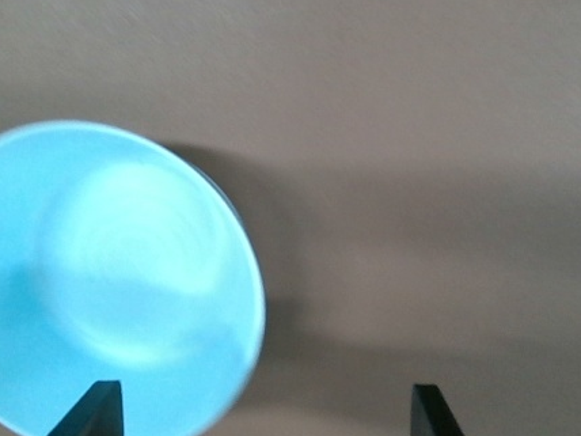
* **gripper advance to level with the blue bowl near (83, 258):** 5.2 centimetres
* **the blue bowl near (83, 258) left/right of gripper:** left
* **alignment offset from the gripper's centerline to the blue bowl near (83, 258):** left by 7.8 centimetres; up by 3.3 centimetres
